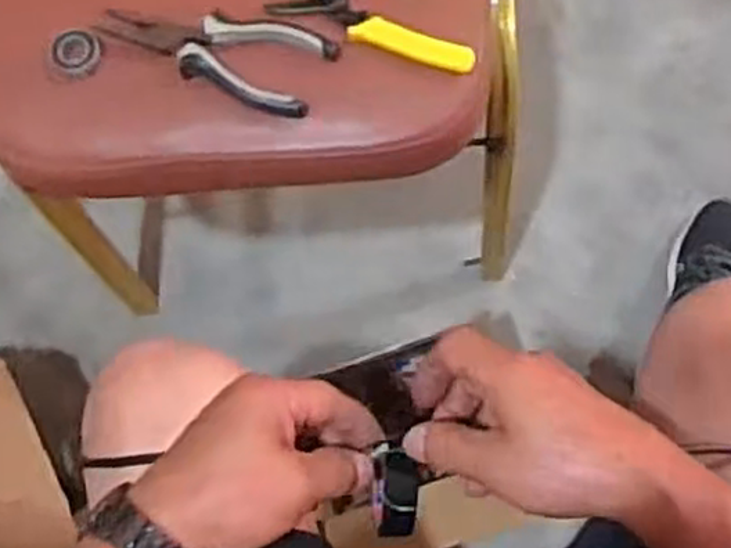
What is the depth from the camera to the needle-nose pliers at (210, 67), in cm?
66.3
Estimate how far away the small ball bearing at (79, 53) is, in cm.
66.3
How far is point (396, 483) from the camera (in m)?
0.507
